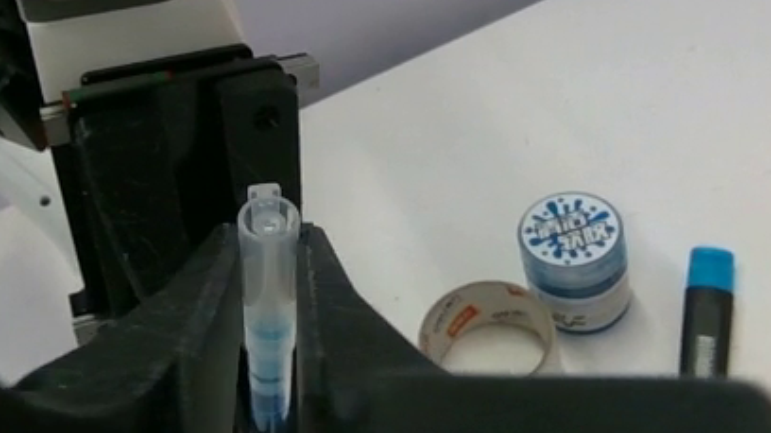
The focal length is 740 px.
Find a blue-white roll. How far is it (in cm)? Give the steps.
Pixel: (573, 233)
Edge pixels: (566, 194), (582, 331)
Size in the image = √((582 - 566)² + (331 - 194)²) = 138 px
Physical size ≈ 8.8 cm
Distance = focal length × physical size / size in the image = 740 × 8.8 / 138 = 47.2 cm
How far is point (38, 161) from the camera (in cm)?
48.5
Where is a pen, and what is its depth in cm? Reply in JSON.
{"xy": [711, 265], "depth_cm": 47.0}
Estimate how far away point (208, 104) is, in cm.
20.4
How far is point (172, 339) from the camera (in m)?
0.09
